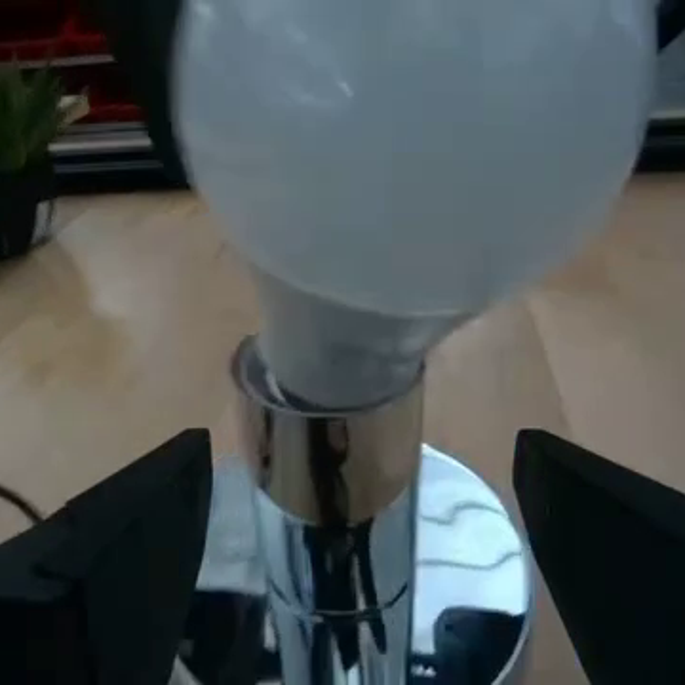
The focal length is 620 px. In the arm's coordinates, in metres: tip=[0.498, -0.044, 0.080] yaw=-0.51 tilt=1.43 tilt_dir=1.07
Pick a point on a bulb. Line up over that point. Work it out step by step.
Bulb: at (411, 130)
Spot straight below the gripper: (363, 455)
Offset right in the picture ≈ 0.004 m
Offset up in the picture ≈ -0.022 m, ignoring height (the point only appears above the landing spot because of the viewpoint)
Picture right, in the arm's axes = (cos(yaw), sin(yaw)) = (cos(-0.51), sin(-0.51)) = (0.873, -0.488)
Picture up, in the arm's axes = (-sin(yaw), cos(yaw)) = (0.488, 0.873)
Move = offset right × picture right + offset up × picture up = 0.004 × (0.873, -0.488) + (-0.022) × (0.488, 0.873) = (-0.007, -0.021) m
Target = tip + move = (0.498, -0.044) + (-0.007, -0.021) = (0.491, -0.065) m
Length of the move = √((-0.007)² + (-0.021)²) = 0.022 m
Lined up already (within 0.02 m)? 0.022 ≥ 0.02, so no
